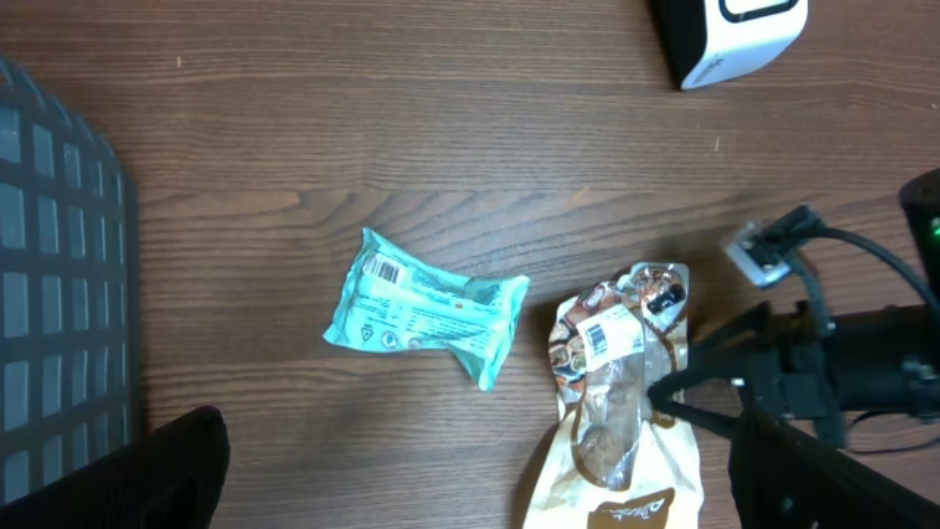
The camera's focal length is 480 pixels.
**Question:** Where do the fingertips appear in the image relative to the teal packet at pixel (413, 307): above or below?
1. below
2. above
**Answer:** 1

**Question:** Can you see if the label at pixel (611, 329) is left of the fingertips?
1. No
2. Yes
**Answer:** 1

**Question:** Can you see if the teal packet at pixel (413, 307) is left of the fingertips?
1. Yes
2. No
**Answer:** 1

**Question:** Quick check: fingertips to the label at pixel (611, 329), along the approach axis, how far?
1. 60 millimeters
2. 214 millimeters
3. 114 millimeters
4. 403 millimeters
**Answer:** 2

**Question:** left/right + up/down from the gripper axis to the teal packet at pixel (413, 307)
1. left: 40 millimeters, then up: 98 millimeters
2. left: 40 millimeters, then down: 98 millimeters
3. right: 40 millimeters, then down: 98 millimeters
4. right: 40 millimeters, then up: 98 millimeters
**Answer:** 2

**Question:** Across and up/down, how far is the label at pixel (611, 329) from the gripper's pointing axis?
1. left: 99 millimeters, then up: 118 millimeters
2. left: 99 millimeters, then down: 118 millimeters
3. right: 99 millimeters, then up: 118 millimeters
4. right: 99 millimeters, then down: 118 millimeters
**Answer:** 4

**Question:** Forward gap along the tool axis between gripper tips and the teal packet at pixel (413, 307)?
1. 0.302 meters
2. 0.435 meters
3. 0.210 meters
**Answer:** 3

